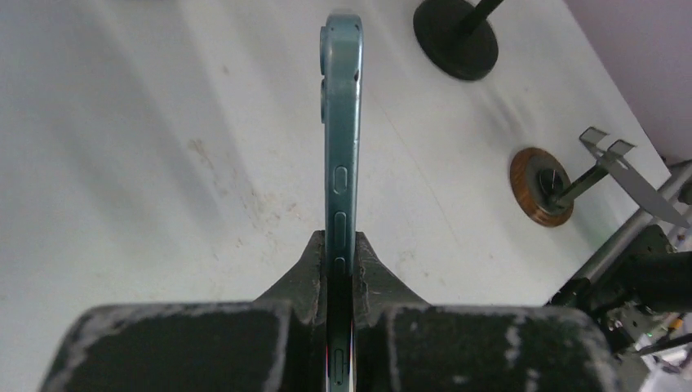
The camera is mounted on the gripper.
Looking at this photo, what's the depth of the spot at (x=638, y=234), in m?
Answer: 0.439
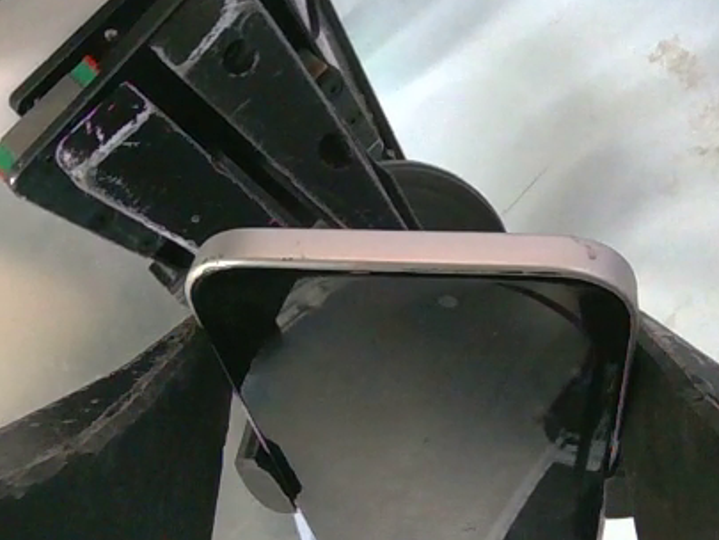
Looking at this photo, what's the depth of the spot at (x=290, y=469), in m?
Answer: 0.157
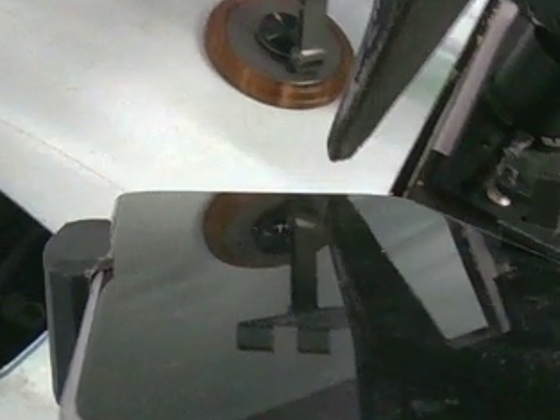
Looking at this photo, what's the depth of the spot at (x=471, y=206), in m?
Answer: 0.439
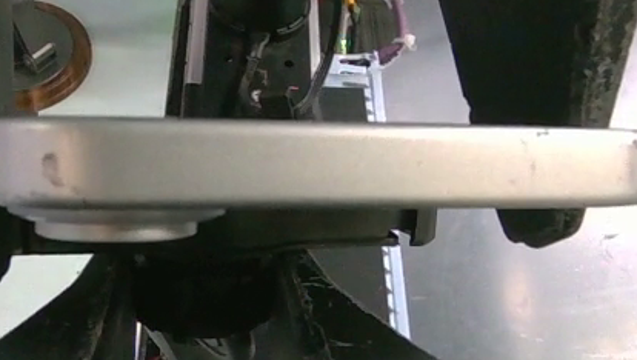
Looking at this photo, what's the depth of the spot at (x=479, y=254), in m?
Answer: 0.395
